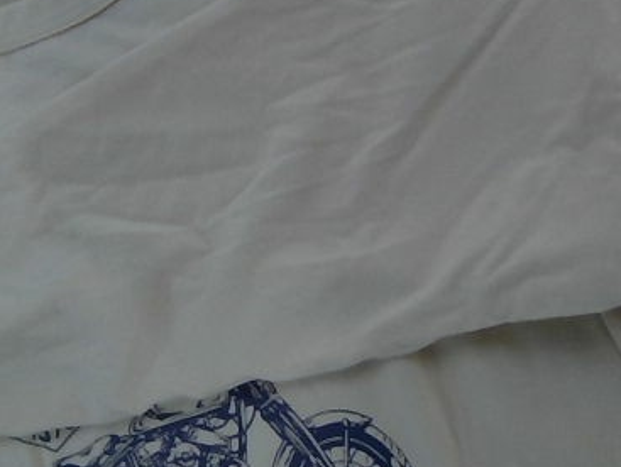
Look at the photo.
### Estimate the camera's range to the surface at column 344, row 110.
About 10.2in from the camera.

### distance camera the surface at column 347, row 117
The camera is 10.2in from the surface at column 347, row 117.

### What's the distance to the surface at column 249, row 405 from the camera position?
The surface at column 249, row 405 sits about 10.9in away.

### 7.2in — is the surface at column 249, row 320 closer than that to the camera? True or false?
false

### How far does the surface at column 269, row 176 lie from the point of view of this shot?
About 10.5in.

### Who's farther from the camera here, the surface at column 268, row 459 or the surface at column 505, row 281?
The surface at column 268, row 459.

